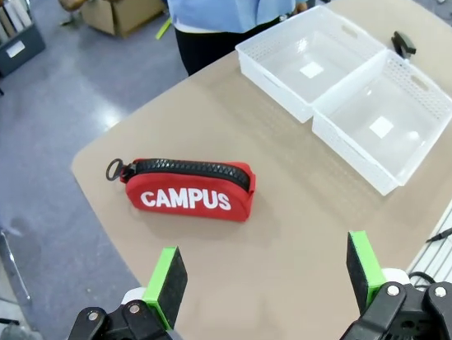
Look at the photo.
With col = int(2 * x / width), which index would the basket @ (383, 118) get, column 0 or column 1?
column 1
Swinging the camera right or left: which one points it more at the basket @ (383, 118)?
right
